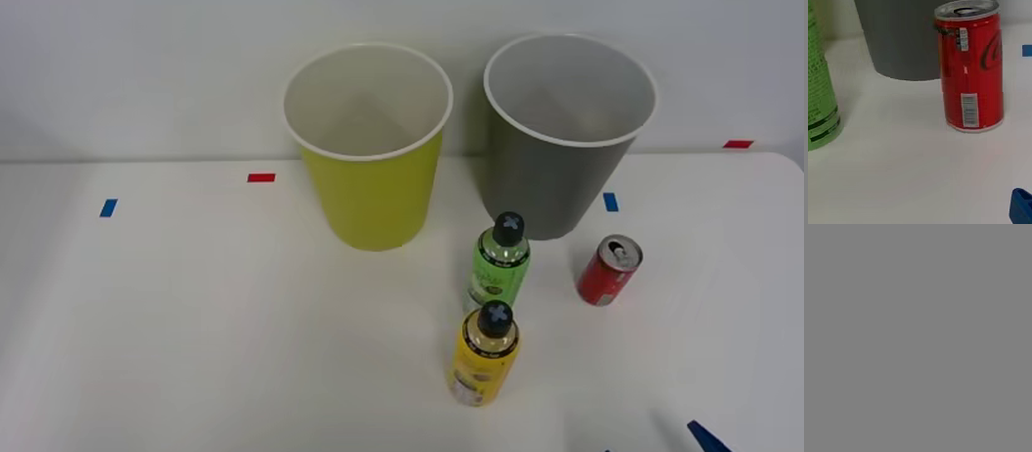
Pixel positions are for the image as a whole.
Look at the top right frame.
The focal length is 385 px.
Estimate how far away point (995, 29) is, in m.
0.30
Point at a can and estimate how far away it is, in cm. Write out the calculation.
Position in the image: (970, 64)
Edge pixels: (940, 67), (1002, 63)
Size in pixels = √((1002 - 940)² + (67 - 63)²) = 62 px
Physical size ≈ 5.0 cm
Distance from the camera = focal length × physical size / size in pixels = 385 × 5.0 / 62 = 31.0 cm
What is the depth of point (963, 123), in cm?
33.4
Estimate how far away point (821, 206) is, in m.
0.29
